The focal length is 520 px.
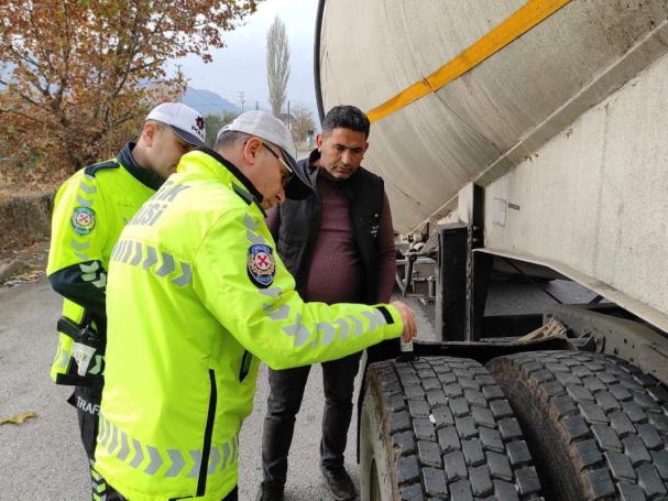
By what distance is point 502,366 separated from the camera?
5.88 ft

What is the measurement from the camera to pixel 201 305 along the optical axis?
4.39ft

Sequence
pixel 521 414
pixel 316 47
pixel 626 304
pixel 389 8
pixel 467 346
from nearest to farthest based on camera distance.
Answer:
pixel 626 304 < pixel 521 414 < pixel 467 346 < pixel 389 8 < pixel 316 47

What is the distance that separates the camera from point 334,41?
11.7 ft

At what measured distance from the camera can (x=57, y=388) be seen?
4.38 metres

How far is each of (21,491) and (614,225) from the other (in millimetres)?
3326

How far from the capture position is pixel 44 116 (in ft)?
31.2

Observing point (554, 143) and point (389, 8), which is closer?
point (554, 143)

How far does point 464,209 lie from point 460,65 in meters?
0.91

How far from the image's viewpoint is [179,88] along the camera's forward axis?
10637 millimetres

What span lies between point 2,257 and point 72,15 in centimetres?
418

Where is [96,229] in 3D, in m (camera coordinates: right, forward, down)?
(-0.90, 2.00, -0.08)

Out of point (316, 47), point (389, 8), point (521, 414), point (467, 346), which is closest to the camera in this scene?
point (521, 414)

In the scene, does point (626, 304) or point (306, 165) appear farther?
point (306, 165)

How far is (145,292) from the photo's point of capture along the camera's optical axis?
132cm

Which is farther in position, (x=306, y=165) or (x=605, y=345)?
(x=306, y=165)

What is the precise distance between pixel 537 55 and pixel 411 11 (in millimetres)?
677

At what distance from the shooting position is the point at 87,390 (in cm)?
203

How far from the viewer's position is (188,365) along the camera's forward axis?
1.34m

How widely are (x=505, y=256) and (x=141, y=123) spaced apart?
9.59 metres

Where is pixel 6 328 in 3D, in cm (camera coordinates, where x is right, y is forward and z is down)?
(-364, 589, 87)

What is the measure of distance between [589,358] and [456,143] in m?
1.14

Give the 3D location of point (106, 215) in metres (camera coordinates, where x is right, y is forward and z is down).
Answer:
(-0.88, 2.05, -0.14)
